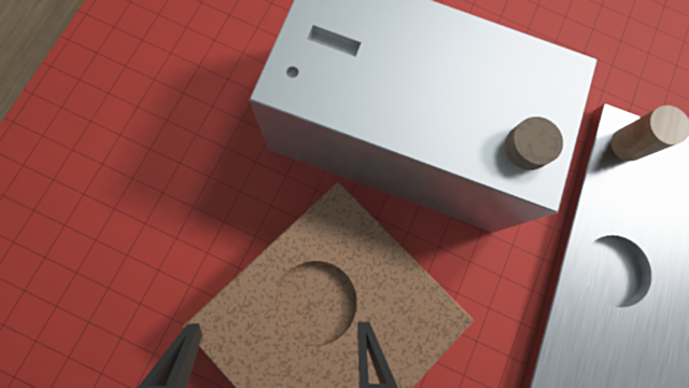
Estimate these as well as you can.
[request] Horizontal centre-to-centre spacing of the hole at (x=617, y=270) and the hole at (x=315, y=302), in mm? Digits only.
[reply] 139
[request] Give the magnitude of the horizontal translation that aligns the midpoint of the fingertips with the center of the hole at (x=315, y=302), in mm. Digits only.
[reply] 12
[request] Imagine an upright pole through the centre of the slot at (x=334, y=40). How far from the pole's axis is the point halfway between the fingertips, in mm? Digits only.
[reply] 103
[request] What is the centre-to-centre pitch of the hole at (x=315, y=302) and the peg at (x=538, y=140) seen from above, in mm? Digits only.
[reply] 95
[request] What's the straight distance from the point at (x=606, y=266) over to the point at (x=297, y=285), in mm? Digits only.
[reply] 147
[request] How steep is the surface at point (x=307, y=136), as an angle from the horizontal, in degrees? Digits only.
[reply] 90
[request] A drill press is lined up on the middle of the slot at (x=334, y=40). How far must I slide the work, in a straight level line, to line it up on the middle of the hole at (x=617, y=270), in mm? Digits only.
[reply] 156
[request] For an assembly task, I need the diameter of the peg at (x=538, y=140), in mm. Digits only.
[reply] 17
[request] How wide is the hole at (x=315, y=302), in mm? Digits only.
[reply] 34
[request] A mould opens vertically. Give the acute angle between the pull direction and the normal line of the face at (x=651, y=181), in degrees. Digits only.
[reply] 0
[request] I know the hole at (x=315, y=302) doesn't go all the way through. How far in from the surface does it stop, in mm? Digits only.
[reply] 5
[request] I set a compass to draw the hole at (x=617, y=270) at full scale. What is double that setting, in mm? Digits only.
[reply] 33
